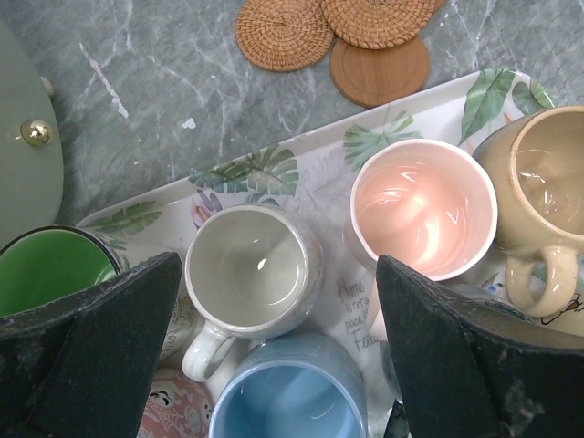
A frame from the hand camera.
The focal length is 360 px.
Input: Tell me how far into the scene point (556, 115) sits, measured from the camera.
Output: About 222 millimetres
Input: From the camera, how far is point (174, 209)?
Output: About 325 millimetres
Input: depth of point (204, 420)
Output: About 257 millimetres
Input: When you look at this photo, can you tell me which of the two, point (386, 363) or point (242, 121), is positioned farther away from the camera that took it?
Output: Point (242, 121)
